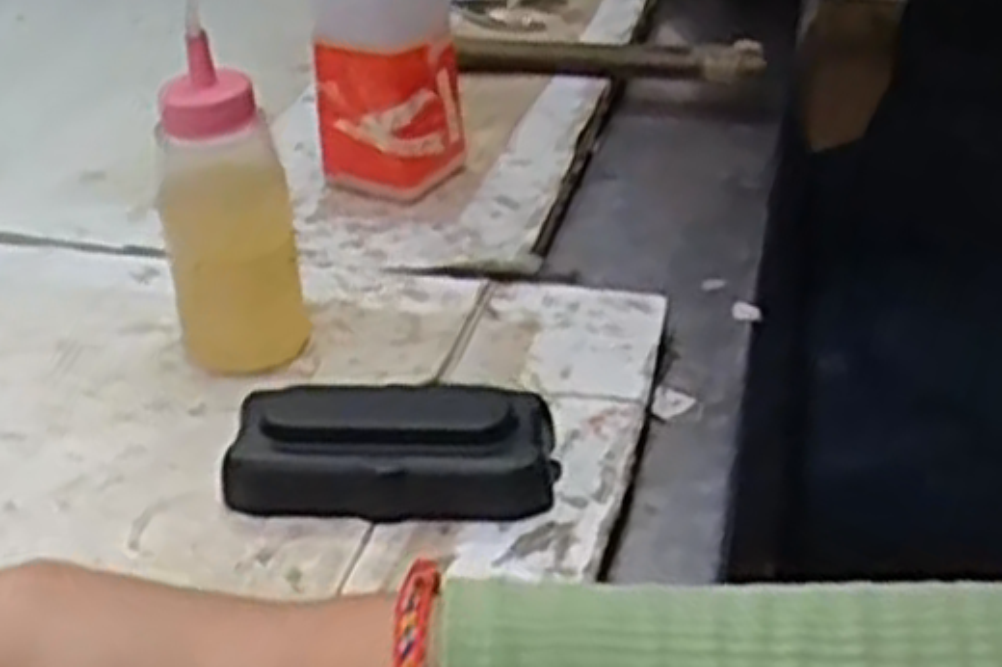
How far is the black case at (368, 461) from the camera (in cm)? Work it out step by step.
Edges: (220, 468), (558, 461)
Real size ≈ 11.3 cm
Apparent size = √((558 - 220)² + (468 - 461)²) = 338 px
Focal length ≈ 1390 px
Depth = focal length · real size / apparent size = 1390 · 11.3 / 338 = 46.5 cm
